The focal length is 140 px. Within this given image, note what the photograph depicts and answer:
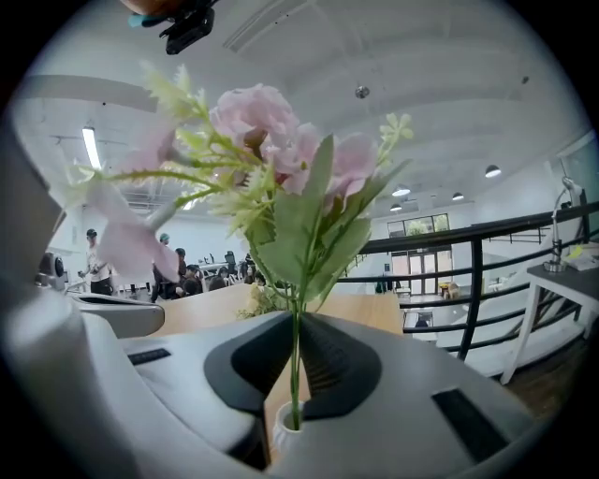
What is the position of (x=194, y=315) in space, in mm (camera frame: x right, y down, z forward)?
(-498, 365, 529)

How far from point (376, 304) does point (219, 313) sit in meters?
0.707

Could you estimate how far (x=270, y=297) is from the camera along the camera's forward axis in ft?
1.878

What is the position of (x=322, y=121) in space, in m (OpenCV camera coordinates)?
(0.473, -2.446, 2.422)

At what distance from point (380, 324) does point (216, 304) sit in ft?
2.609

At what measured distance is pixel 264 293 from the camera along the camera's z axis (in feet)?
1.853

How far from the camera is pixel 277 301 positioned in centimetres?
58.7

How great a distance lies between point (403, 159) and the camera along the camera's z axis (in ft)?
11.109

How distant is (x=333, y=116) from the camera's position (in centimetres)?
230.5

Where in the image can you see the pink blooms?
(270,131)

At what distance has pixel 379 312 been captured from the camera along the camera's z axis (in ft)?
1.498

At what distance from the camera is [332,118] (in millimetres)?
2355

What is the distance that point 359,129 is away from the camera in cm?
264.4
